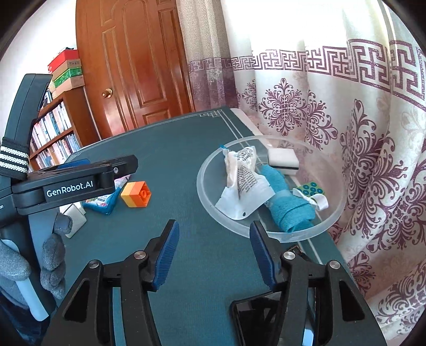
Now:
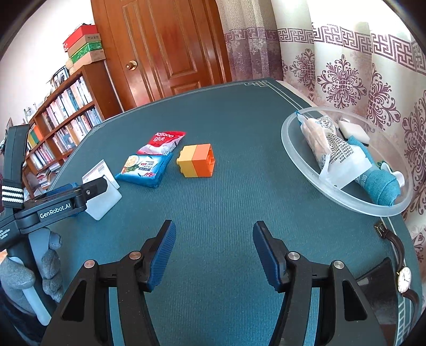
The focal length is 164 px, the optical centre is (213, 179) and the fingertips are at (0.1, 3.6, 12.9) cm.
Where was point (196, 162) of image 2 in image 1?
[132, 196]
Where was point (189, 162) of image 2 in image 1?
[128, 196]
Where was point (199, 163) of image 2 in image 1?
[135, 197]
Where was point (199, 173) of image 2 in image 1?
[137, 204]
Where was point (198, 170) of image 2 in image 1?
[136, 202]
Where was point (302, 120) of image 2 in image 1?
[225, 153]
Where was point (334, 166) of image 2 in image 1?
[242, 196]
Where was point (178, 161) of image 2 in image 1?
[121, 195]
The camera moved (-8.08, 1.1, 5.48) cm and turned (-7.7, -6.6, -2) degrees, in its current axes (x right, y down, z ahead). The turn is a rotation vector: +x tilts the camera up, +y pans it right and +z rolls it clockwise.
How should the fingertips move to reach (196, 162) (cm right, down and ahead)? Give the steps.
Match in image 1: (132, 196)
Lens distortion: too large to triangulate
Depth by eye ≈ 20.0 cm
Right of the camera = (x − centre x) × depth ÷ focal length = (196 − 213) × 20.0 ÷ 164 = -2.1 cm
Down from the camera = (y − centre y) × depth ÷ focal length = (162 − 179) × 20.0 ÷ 164 = -2.1 cm
From the fingertips = (right, down, depth) − fingertips = (-2.1, -2.1, 20.0) − (0.1, 3.6, 12.9) = (-2.2, -5.7, 7.1) cm
Between the fingers? no
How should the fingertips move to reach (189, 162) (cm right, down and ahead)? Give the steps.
Match in image 1: (128, 196)
Lens distortion: too large to triangulate
Depth by eye ≈ 20.3 cm
Right of the camera = (x − centre x) × depth ÷ focal length = (189 − 213) × 20.3 ÷ 164 = -3.0 cm
Down from the camera = (y − centre y) × depth ÷ focal length = (162 − 179) × 20.3 ÷ 164 = -2.1 cm
From the fingertips = (right, down, depth) − fingertips = (-3.0, -2.1, 20.3) − (0.1, 3.6, 12.9) = (-3.1, -5.7, 7.4) cm
Between the fingers? no
